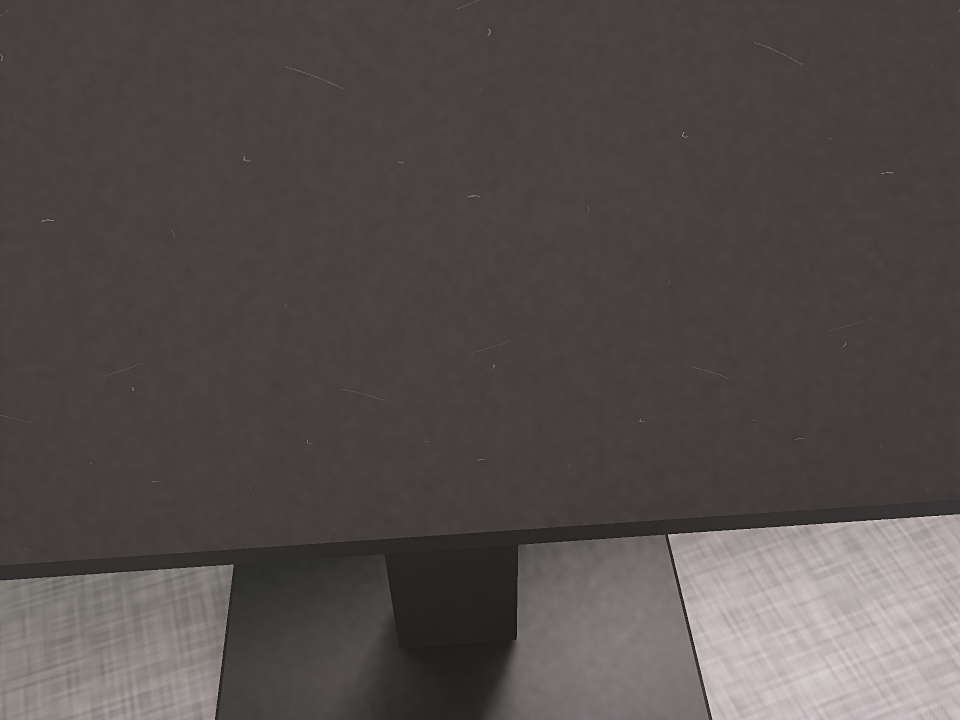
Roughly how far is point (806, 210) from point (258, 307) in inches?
6.31

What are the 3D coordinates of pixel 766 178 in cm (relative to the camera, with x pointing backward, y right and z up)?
(-27.1, 7.8, 5.0)

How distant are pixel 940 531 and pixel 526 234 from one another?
1.141 ft

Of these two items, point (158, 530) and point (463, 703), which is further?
point (463, 703)

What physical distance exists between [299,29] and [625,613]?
1.087ft

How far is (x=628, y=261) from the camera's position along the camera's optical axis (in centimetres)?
28.9

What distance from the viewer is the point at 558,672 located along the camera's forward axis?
1.484ft

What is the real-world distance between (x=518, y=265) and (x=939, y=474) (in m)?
0.198

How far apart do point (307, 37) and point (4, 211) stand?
0.097 m

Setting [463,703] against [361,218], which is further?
[463,703]

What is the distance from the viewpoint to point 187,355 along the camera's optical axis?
11.97 inches

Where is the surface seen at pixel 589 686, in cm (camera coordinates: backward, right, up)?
(-44.7, 4.9, -14.7)

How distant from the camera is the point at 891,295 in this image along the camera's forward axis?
307 millimetres

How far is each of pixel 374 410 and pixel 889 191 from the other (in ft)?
0.558

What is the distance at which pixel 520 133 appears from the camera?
25.6cm

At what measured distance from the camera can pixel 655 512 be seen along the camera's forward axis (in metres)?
0.381

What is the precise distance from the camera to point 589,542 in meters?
0.501

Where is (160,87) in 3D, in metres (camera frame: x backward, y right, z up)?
(-0.240, -0.077, 0.066)

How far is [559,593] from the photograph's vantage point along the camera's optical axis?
0.481 meters

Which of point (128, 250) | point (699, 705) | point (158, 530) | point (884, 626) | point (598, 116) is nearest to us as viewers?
point (598, 116)

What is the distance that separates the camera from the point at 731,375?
1.076 ft

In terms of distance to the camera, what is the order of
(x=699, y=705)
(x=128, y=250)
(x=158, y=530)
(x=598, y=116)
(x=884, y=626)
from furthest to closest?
(x=884, y=626), (x=699, y=705), (x=158, y=530), (x=128, y=250), (x=598, y=116)

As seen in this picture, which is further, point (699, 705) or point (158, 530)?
point (699, 705)
